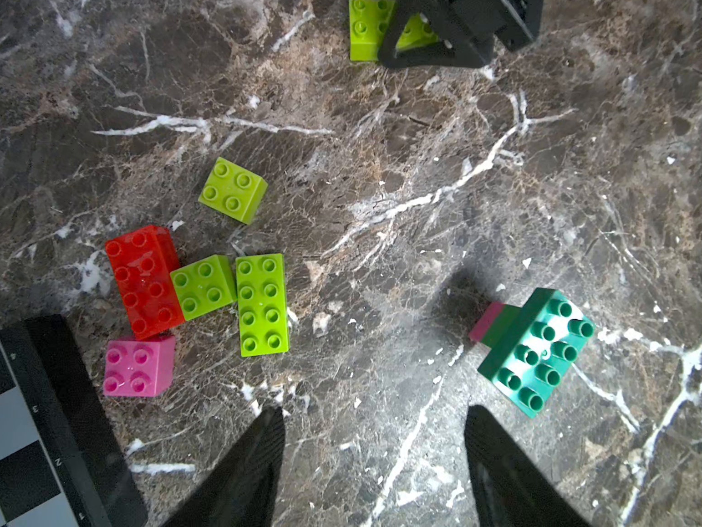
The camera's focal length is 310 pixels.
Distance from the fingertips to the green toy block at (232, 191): 16.5 cm.
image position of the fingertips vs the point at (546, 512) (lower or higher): Higher.
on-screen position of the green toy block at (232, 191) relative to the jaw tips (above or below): Above.
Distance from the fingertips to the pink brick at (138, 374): 17.5 cm.
